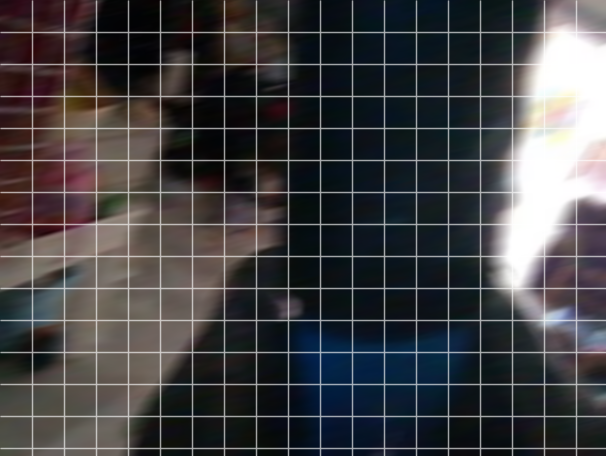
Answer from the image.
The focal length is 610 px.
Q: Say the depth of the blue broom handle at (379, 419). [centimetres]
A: ~6.6 cm
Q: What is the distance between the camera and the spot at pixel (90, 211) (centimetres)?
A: ~109.6 cm
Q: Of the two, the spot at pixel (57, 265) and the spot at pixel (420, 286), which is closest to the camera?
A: The spot at pixel (420, 286)
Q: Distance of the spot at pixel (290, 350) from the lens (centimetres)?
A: ~6.6 cm
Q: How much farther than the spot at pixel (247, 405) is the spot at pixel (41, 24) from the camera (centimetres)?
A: ~61.8 cm
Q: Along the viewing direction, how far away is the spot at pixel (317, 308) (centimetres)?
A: ~6.3 cm
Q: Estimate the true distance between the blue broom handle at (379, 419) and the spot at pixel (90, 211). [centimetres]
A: ~110.2 cm
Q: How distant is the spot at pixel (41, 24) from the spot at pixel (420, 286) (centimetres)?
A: ~72.3 cm
